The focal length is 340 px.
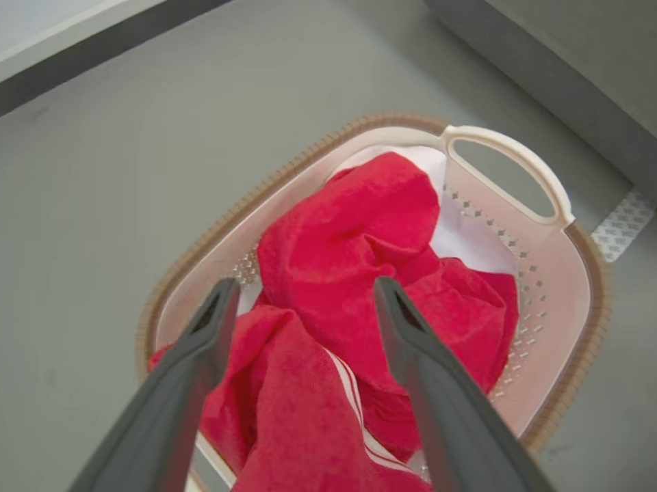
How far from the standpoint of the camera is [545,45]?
39.0 centimetres

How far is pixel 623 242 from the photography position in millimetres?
432

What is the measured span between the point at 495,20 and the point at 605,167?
0.245 meters

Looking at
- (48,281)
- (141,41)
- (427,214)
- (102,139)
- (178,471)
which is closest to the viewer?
(178,471)

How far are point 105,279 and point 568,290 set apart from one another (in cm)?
44.4

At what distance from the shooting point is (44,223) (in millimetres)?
373

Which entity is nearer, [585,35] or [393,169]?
[393,169]

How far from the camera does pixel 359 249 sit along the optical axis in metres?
0.252

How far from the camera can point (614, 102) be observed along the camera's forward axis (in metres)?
0.369

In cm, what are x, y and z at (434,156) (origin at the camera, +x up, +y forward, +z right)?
(7.5, 29.0, 8.9)

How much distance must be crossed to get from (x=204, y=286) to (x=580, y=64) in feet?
1.463

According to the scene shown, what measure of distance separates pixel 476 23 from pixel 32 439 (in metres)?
0.695

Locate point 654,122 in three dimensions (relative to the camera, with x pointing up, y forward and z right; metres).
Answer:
(0.125, 0.350, 0.328)

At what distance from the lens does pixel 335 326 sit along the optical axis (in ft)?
0.751

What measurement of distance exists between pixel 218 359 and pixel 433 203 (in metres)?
0.257

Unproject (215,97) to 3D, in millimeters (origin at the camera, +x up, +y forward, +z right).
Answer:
(213, 469, -160)

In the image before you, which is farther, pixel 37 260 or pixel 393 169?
pixel 37 260

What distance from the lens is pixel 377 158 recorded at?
280mm

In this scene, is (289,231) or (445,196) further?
(445,196)

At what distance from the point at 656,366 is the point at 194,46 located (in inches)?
29.13

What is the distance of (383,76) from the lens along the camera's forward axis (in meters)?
0.509

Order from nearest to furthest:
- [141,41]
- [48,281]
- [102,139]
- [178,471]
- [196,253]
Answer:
[178,471], [196,253], [48,281], [102,139], [141,41]

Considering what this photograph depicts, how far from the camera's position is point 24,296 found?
1.105 ft
